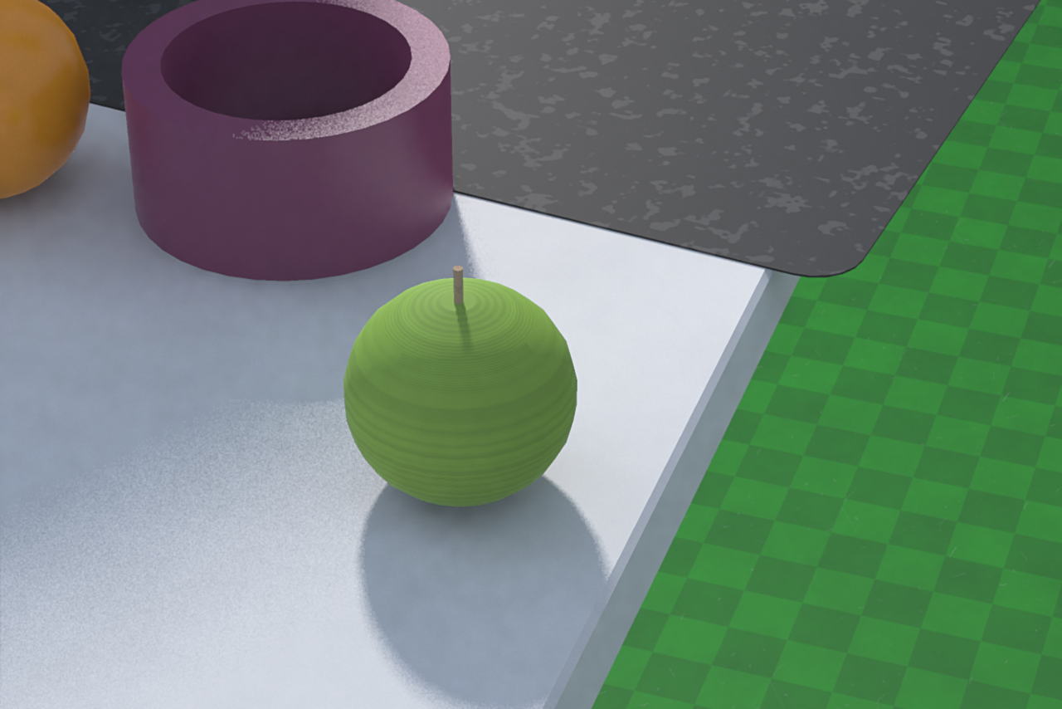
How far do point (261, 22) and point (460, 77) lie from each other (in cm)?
8.4

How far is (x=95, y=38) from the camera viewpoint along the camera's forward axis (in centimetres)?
91.4

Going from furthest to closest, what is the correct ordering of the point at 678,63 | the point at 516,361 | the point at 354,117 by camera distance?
the point at 678,63
the point at 354,117
the point at 516,361

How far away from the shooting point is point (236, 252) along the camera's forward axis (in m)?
0.783

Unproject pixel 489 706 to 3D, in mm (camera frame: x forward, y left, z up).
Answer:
(634, 10, -84)

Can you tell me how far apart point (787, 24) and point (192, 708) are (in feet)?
1.281

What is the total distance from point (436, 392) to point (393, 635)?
0.061 meters

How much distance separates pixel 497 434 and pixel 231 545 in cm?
7.7

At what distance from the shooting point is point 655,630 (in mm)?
1911

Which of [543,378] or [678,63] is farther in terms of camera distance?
[678,63]

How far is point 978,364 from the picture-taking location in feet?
7.177

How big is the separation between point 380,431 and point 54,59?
7.81 inches

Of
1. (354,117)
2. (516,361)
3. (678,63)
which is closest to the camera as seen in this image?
(516,361)

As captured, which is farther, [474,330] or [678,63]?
[678,63]

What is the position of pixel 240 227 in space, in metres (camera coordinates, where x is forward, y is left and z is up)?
(0.778, 0.086, 0.037)

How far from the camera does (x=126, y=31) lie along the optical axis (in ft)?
3.014

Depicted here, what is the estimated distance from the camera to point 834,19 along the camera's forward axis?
0.925 meters

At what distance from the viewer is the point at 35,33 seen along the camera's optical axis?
2.616 ft

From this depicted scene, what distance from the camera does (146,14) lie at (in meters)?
0.929

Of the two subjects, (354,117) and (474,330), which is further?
(354,117)

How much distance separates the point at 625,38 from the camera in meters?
0.913

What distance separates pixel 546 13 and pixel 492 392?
0.296m

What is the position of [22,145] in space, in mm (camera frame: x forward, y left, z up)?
(796, 153, 63)
